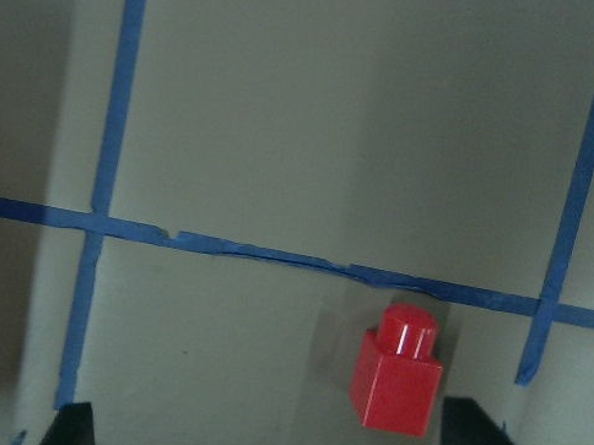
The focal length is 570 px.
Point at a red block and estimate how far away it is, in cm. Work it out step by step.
Pixel: (398, 372)
Edges: (382, 429), (415, 306)
Size in the image = sqrt((415 - 382)^2 + (429 - 306)^2) = 127 px
True size ≈ 6.1 cm
Depth = focal length * true size / size in the image = 570 * 6.1 / 127 = 27.4 cm
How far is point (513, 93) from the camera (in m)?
0.28
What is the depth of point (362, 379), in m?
0.28
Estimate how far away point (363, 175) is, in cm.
28.8
